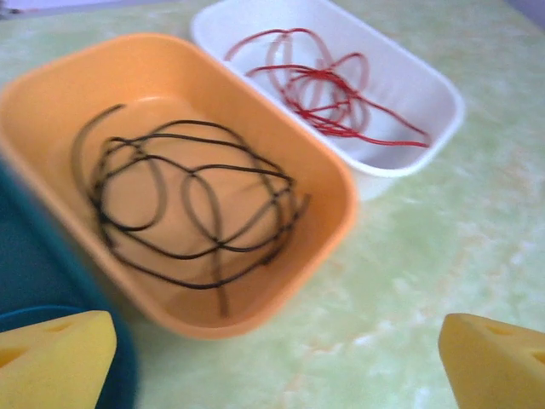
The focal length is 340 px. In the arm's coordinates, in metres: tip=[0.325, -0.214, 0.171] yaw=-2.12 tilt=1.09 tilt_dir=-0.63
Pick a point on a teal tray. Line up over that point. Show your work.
Teal tray: pixel (34, 273)
Going straight down, the gripper lands at: (238, 371)
Gap right in the picture ≈ -0.146 m
Gap up in the picture ≈ 0.053 m
Picture right, in the arm's axes = (cos(yaw), sin(yaw)) = (cos(-2.12), sin(-2.12)) = (-0.522, -0.853)
Picture up, in the arm's axes = (-sin(yaw), cos(yaw)) = (0.853, -0.522)
Move = gap right · picture right + gap up · picture up = -0.146 · (-0.522, -0.853) + 0.053 · (0.853, -0.522) = (0.121, 0.097) m
Target = tip + move = (0.325, -0.214) + (0.121, 0.097) = (0.446, -0.117) m
Length of the move = √(0.121² + 0.097²) = 0.155 m
Lined up to begin with (within 0.02 m)? 0.155 ≥ 0.02, so no
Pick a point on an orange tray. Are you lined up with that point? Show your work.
Orange tray: pixel (332, 183)
Going straight down, the gripper lands at: (238, 371)
Gap right in the picture ≈ 0.056 m
Gap up in the picture ≈ 0.120 m
Picture right, in the arm's axes = (cos(yaw), sin(yaw)) = (cos(-2.12), sin(-2.12)) = (-0.522, -0.853)
Picture up, in the arm's axes = (-sin(yaw), cos(yaw)) = (0.853, -0.522)
Move = gap right · picture right + gap up · picture up = 0.056 · (-0.522, -0.853) + 0.120 · (0.853, -0.522) = (0.073, -0.110) m
Target = tip + move = (0.325, -0.214) + (0.073, -0.110) = (0.398, -0.324) m
Length of the move = √(0.073² + (-0.110)²) = 0.132 m
Lined up (within 0.02 m)? 0.132 ≥ 0.02, so no
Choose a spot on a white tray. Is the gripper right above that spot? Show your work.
White tray: pixel (426, 85)
Going straight down, the gripper lands at: (238, 371)
Gap right in the picture ≈ 0.163 m
Gap up in the picture ≈ 0.256 m
Picture right, in the arm's axes = (cos(yaw), sin(yaw)) = (cos(-2.12), sin(-2.12)) = (-0.522, -0.853)
Picture up, in the arm's axes = (-sin(yaw), cos(yaw)) = (0.853, -0.522)
Move = gap right · picture right + gap up · picture up = 0.163 · (-0.522, -0.853) + 0.256 · (0.853, -0.522) = (0.133, -0.273) m
Target = tip + move = (0.325, -0.214) + (0.133, -0.273) = (0.458, -0.487) m
Length of the move = √(0.133² + (-0.273)²) = 0.304 m
Lined up (within 0.02 m)? 0.304 ≥ 0.02, so no
